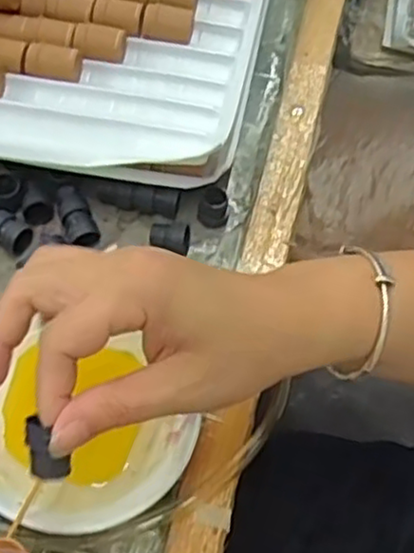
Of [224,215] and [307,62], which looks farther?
[307,62]

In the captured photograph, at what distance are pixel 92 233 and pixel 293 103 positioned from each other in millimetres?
170

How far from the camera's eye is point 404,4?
32.54 inches

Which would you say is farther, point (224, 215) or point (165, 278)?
point (224, 215)

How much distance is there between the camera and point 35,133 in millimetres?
426

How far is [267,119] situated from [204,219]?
0.331 feet

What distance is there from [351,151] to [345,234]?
78 millimetres

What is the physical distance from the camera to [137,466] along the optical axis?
364 mm

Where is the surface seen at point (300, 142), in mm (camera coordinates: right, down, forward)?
(61, -90, 472)

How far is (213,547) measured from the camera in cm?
34.5

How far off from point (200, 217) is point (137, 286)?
20.5cm

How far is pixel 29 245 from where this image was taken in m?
0.44

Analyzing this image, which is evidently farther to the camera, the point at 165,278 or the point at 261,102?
the point at 261,102

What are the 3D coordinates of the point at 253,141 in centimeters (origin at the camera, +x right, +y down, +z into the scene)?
(3.1, -9.6, 49.7)

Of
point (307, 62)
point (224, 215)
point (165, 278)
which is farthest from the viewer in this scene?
point (307, 62)

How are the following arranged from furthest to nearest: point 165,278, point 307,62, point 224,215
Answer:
point 307,62 > point 224,215 > point 165,278

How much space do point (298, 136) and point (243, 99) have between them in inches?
1.77

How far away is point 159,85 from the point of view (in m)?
0.47

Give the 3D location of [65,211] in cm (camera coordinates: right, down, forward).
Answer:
(-9.3, -4.2, 44.1)

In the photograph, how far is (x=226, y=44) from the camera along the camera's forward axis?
1.623 feet

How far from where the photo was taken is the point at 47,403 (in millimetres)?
259

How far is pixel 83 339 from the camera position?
255 millimetres

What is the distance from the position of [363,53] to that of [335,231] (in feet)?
0.92
